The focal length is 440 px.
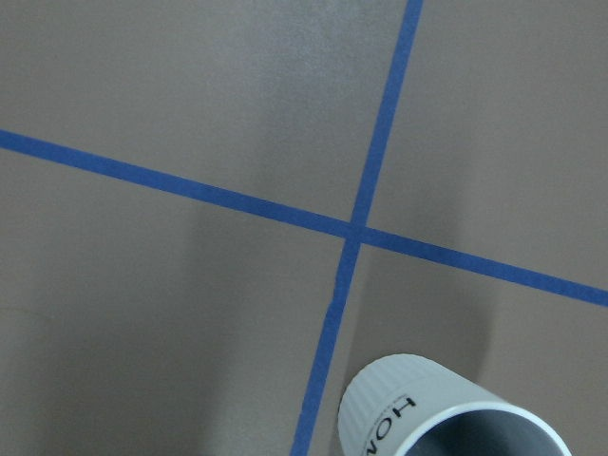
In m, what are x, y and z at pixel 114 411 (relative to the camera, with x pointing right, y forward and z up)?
(-0.106, 0.244, -0.103)

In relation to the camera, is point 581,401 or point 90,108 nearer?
point 90,108

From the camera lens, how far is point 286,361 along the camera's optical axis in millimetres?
255

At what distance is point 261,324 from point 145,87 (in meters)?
0.15

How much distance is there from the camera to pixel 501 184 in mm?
273

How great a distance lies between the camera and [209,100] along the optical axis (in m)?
0.26

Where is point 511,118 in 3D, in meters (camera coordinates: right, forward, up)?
(0.130, 0.276, 0.068)

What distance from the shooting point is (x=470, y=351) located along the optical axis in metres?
0.27

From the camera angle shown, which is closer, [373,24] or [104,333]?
[104,333]

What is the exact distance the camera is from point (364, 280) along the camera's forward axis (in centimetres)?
26.2

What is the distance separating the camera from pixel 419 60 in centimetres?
27.2

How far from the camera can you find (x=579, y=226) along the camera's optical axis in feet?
0.91

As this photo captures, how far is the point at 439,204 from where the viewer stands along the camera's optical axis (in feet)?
0.88

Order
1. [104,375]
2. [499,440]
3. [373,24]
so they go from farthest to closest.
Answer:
[373,24] → [104,375] → [499,440]

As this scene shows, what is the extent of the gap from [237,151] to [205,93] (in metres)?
0.04

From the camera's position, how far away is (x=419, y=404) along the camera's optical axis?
7.38 inches

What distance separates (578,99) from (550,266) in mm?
109

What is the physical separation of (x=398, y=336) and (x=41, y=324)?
0.666ft

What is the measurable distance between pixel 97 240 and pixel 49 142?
6.2 centimetres

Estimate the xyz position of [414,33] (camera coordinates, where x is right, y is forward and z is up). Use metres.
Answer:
(0.068, 0.272, 0.120)

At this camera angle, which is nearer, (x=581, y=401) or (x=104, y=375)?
(x=104, y=375)

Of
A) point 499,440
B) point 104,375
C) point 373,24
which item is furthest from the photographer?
point 373,24

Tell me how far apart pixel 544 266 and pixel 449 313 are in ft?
0.22
